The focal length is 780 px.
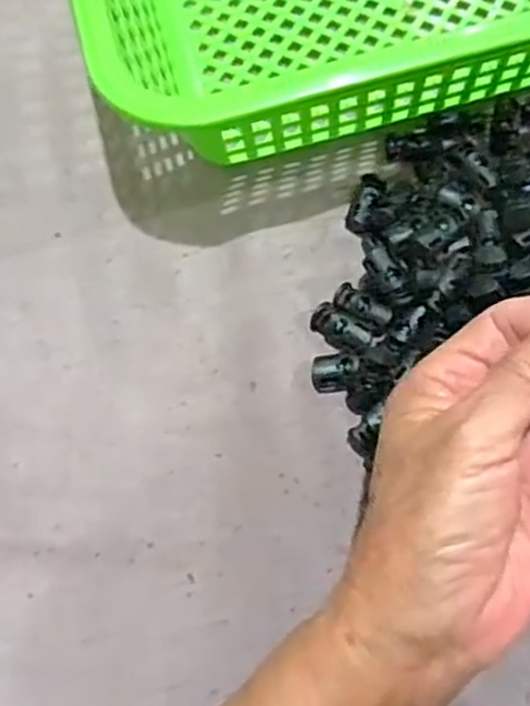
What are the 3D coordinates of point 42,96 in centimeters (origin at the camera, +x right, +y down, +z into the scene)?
(-10.8, -12.8, 39.9)

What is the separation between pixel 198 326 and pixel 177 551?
94 mm

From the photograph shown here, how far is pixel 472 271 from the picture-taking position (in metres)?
0.305

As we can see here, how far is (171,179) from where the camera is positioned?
14.82 inches

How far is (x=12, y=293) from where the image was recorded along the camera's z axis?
0.368 m

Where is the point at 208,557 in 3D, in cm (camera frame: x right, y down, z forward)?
(-2.1, 8.0, 31.5)

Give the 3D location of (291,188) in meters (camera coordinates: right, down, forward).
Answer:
(0.013, -0.079, 0.368)

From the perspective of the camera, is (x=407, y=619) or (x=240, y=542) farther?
(x=240, y=542)

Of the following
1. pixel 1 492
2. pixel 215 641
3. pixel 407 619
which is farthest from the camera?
pixel 1 492

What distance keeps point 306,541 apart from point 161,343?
107 millimetres

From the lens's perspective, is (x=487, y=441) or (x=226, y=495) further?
(x=226, y=495)

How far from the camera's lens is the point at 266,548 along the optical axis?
1.016ft

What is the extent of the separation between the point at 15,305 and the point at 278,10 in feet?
0.650

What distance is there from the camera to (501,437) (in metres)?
0.227

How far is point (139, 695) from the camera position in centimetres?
30.4

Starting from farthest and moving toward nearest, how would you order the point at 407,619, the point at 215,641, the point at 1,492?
the point at 1,492, the point at 215,641, the point at 407,619

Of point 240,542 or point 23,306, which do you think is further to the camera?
point 23,306

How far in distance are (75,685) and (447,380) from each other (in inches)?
7.10

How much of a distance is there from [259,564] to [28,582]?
9.0 cm

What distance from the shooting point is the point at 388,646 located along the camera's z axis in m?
0.225

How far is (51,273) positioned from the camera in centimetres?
36.9

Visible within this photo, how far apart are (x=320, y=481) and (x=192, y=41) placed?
9.18 inches

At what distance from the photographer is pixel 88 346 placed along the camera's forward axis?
0.355 metres
